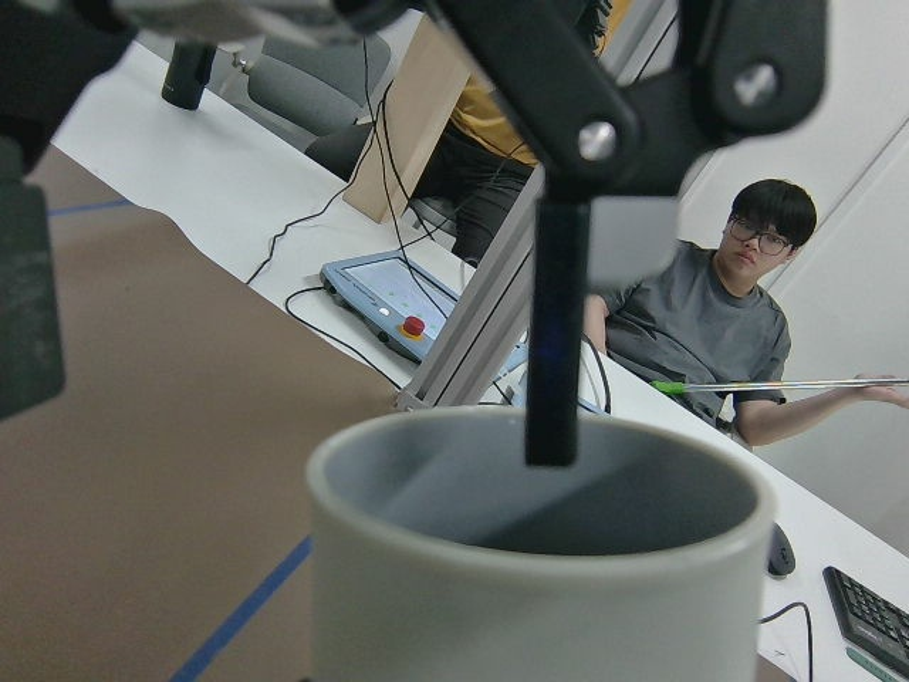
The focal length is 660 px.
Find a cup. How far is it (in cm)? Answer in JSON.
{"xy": [472, 564], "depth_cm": 9.0}
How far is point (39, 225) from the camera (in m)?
0.108
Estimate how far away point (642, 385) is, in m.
1.251
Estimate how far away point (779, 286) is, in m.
2.295
